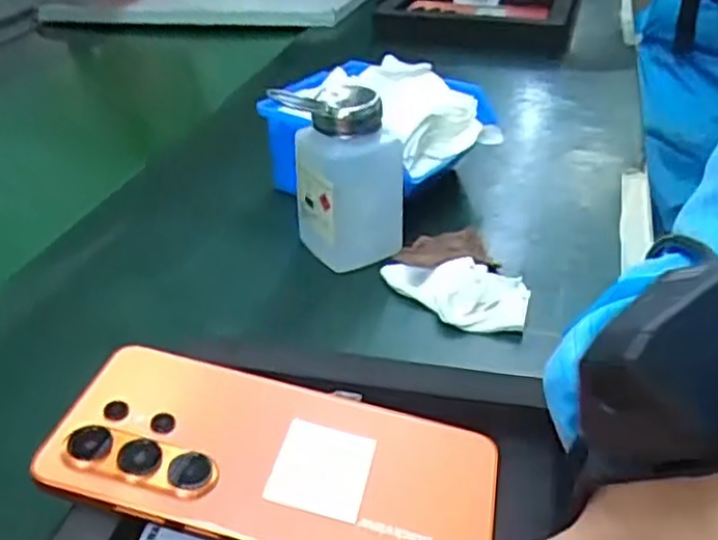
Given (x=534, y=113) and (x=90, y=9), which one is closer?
(x=534, y=113)

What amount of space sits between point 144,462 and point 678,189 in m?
1.047

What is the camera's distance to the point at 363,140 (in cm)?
41.5

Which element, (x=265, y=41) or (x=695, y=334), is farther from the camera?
(x=265, y=41)

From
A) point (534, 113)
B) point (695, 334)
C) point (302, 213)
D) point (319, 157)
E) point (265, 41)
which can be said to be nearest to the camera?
point (695, 334)

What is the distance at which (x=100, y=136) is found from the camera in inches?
51.79

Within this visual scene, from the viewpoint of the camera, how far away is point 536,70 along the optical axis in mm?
794

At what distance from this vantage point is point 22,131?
1341 millimetres

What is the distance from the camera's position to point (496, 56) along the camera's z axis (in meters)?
0.845

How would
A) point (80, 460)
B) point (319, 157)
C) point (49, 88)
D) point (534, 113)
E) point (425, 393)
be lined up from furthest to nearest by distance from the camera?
point (49, 88), point (534, 113), point (319, 157), point (425, 393), point (80, 460)

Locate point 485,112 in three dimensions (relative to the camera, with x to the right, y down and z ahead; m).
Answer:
(0.099, -0.124, 0.566)

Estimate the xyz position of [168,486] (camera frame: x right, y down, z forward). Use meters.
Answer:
(-0.070, 0.079, 0.263)

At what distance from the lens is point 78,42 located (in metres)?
1.162

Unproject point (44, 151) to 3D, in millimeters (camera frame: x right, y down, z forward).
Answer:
(-598, -226, 1363)

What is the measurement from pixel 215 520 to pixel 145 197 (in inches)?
13.14

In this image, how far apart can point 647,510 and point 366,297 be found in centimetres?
24.9

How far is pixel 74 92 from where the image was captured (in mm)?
1242

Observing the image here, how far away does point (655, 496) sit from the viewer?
199 mm

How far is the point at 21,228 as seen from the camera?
1503 millimetres

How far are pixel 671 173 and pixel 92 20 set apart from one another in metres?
0.931

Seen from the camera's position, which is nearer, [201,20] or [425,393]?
[425,393]

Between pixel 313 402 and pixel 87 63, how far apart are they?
1.058 m

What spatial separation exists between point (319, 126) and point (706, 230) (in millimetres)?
226
